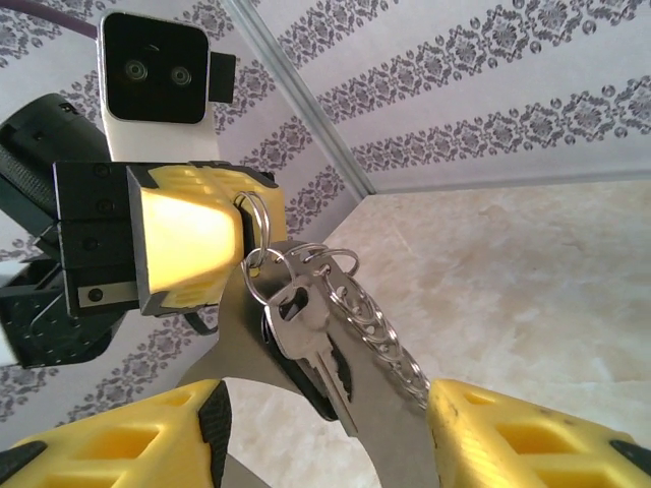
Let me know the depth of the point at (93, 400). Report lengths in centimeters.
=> 70.5 cm
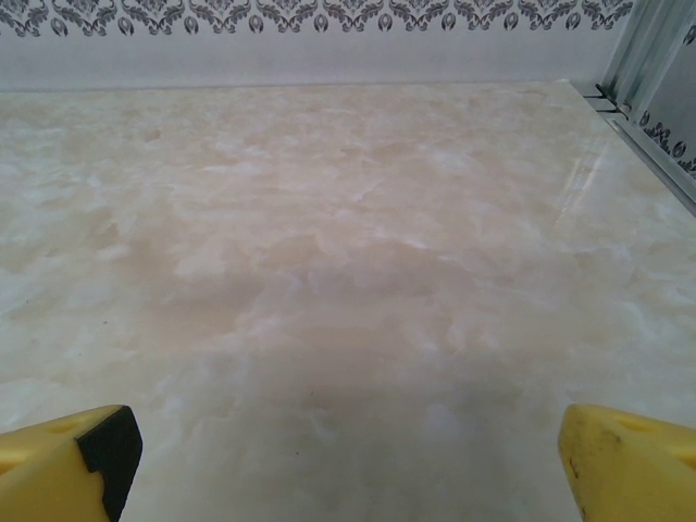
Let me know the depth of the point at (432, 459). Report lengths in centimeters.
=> 16.7 cm
